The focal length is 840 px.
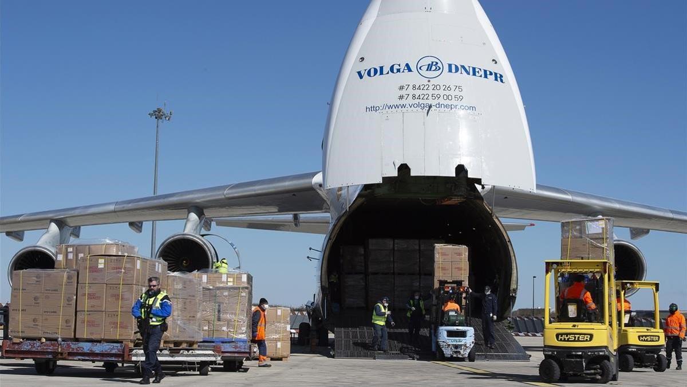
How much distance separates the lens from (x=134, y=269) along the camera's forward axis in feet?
33.4

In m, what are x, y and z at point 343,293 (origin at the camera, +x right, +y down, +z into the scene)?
(0.01, 2.21, 18.42)

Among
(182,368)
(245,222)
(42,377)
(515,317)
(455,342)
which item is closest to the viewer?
(42,377)

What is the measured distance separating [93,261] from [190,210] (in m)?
8.01

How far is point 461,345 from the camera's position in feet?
46.1

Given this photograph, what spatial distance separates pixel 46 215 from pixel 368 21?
8.74m

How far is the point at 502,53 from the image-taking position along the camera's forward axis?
15.1 m

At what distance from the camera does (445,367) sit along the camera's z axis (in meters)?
12.8

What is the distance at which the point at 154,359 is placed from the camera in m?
9.16

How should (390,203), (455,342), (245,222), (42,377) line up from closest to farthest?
(42,377) < (455,342) < (390,203) < (245,222)

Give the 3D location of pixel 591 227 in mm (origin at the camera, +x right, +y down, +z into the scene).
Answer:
(3360, 465, 11320)

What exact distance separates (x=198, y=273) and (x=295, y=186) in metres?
4.07

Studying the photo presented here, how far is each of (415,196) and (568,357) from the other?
214 inches

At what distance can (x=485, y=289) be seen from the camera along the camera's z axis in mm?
15078

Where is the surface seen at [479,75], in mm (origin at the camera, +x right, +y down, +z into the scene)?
(2326, -2018, 14305)

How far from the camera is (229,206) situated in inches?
725

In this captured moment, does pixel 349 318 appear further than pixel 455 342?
Yes

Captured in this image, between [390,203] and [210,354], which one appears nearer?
[210,354]

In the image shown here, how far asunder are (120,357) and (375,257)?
29.3ft

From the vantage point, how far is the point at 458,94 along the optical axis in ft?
45.9

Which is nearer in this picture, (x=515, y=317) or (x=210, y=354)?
(x=210, y=354)

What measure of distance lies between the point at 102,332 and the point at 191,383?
1734 millimetres

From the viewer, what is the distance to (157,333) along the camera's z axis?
936 centimetres
